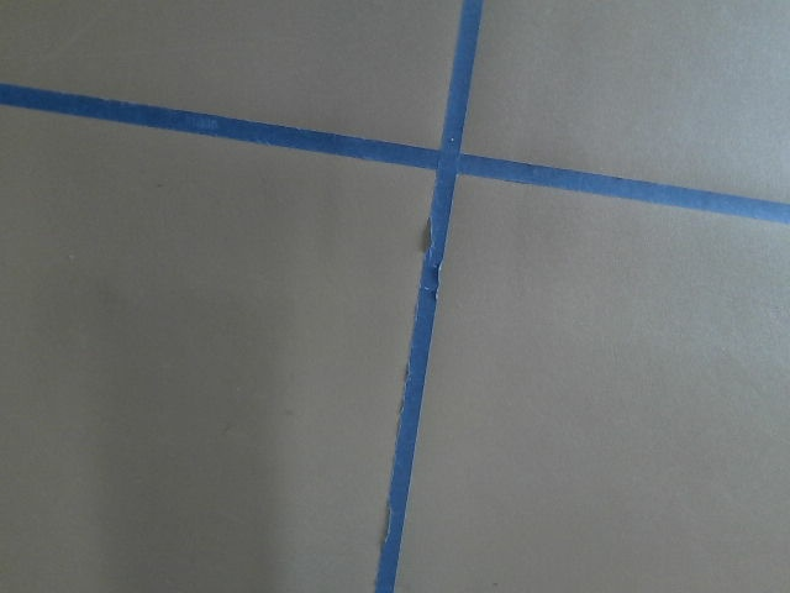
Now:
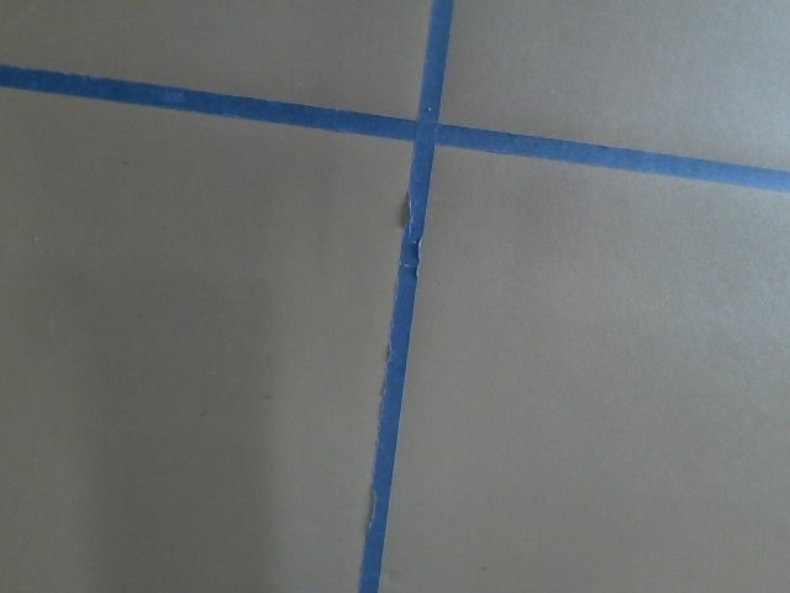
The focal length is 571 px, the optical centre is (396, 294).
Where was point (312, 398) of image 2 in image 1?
[333, 415]
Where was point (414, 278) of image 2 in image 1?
[433, 301]
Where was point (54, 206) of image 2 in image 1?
[90, 226]
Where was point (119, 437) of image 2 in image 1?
[145, 450]
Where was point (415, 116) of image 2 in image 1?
[438, 146]
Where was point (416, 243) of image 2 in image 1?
[436, 268]
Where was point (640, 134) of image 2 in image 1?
[653, 166]
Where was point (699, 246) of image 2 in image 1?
[708, 275]
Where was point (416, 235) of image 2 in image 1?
[436, 259]
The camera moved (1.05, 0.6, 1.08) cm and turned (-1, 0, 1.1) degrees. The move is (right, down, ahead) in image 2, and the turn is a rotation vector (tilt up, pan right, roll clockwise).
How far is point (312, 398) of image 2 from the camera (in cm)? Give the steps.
Same point in image 1: (333, 415)
Lens distortion: small
Without the rotation = (333, 415) rotated by (1, 0, -1.1) degrees = (335, 406)
Parallax in x = 335 − 312 = 23 px
Pixels from centre = 335 − 396 = -61 px
Depth = (focal length × move right − pixels from centre × move ahead) / parallax = (571 × 1.05 − (-61) × 1.08) / 23 = (599.55 − (-65.88)) / 23 = 665.43 / 23 = 28.9 cm
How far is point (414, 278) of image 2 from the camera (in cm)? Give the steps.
Same point in image 1: (433, 301)
Lens distortion: small
Without the rotation = (433, 301) rotated by (1, 0, -1.1) degrees = (433, 290)
Parallax in x = 433 − 414 = 19 px
Pixels from centre = 433 − 396 = 37 px
Depth = (focal length × move right − pixels from centre × move ahead) / parallax = (571 × 1.05 − 37 × 1.08) / 19 = (599.55 − 39.96) / 19 = 559.59 / 19 = 29.5 cm
